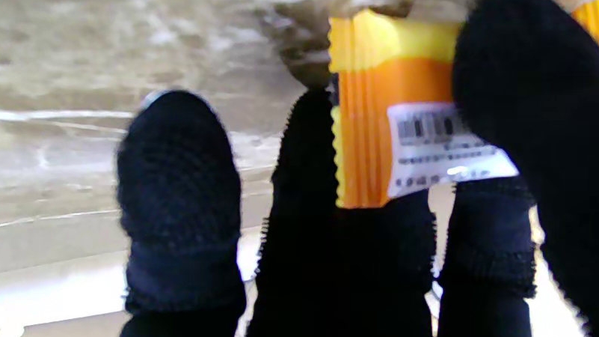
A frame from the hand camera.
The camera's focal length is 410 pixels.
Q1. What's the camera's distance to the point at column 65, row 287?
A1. 39.3 cm.

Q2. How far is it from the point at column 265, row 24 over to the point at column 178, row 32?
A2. 1.8 cm.

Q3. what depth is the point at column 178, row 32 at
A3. 8.9 cm.

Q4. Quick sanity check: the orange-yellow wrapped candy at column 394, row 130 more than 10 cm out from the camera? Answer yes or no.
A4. No.

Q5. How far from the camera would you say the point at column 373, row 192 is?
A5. 8.4 cm.

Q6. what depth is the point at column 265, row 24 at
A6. 8.8 cm.

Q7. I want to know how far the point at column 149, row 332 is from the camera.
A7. 8.4 cm.

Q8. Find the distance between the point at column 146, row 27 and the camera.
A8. 8.6 cm.

